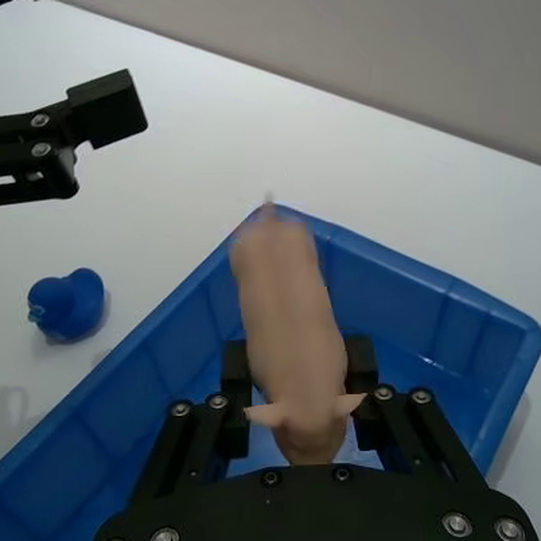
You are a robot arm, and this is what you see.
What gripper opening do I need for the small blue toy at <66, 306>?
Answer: 4.6 cm
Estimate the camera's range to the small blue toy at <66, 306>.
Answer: 34.1 cm
